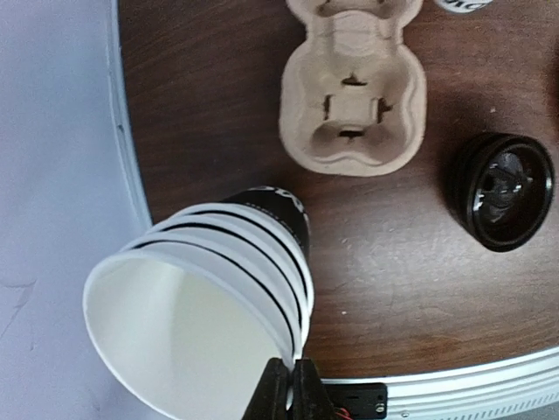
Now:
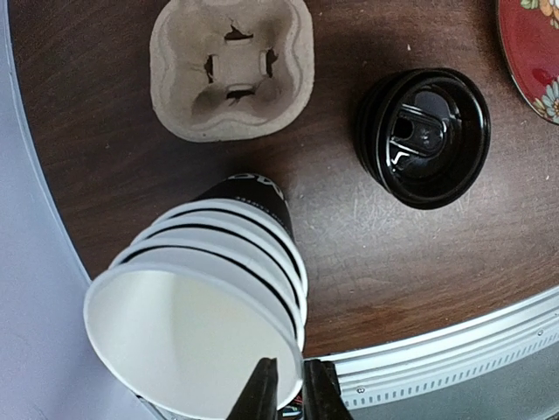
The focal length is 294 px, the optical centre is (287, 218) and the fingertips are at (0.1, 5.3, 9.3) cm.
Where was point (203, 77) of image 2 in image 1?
[322, 114]
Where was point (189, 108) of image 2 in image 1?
[309, 140]
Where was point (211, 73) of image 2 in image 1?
[328, 111]
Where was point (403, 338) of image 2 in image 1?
[453, 368]
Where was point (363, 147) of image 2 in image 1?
[455, 194]
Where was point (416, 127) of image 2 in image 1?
[497, 182]
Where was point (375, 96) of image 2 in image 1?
[469, 153]
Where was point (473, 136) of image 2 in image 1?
[540, 193]
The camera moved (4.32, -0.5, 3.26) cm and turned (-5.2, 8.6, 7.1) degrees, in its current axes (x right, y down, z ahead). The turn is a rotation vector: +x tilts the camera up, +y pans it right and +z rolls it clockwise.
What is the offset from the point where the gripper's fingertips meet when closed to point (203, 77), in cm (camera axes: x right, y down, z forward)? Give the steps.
In image 1: (322, 114)
Lens distortion: too large to triangulate
Depth by eye ≈ 19.4 cm
Right of the camera ≈ -6.1 cm
Down from the camera ≈ -10.4 cm
From the fingertips = (right, down, depth) − fingertips = (-6.1, -10.4, 19.4) − (0.1, 5.3, 9.3) = (-6.2, -15.7, 10.1) cm
Would the fingertips close on that exact spot? no
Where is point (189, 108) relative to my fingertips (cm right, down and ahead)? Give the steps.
In image 1: (309, 140)
Lens distortion: too large to triangulate
Depth by eye ≈ 18.2 cm
Right of the camera ≈ -6.6 cm
Down from the camera ≈ -7.5 cm
From the fingertips = (right, down, depth) − fingertips = (-6.6, -7.5, 18.2) − (0.1, 5.3, 9.3) = (-6.7, -12.8, 8.9) cm
Would the fingertips close on that exact spot? no
